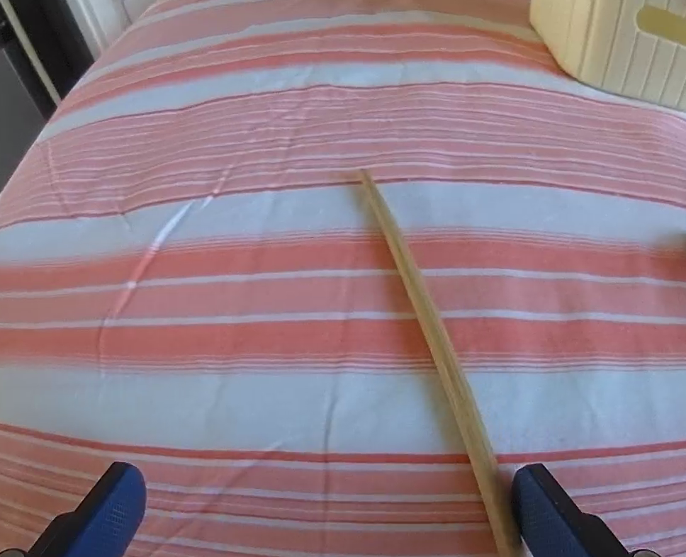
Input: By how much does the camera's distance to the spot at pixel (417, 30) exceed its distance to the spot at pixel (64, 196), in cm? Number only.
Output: 5.9
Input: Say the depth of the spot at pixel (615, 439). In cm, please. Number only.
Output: 10.5
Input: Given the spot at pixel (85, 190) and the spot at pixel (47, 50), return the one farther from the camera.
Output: spot at pixel (47, 50)
